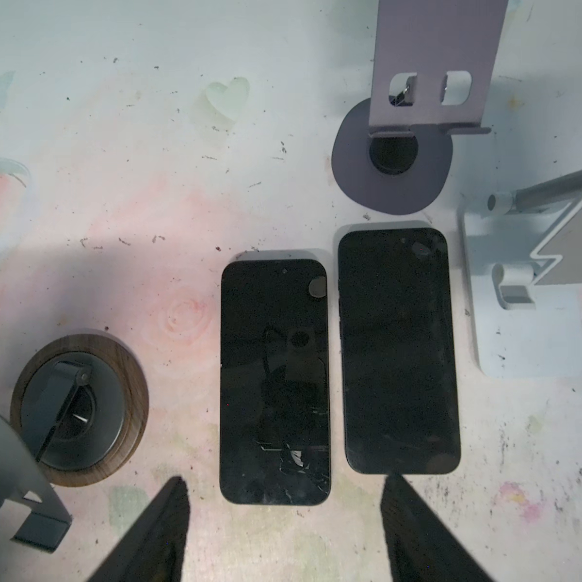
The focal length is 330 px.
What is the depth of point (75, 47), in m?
0.27
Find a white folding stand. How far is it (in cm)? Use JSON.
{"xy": [549, 237], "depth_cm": 14.9}
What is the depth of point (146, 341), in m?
0.23
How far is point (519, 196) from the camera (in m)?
0.20
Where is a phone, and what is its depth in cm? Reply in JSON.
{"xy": [394, 271], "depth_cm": 22.2}
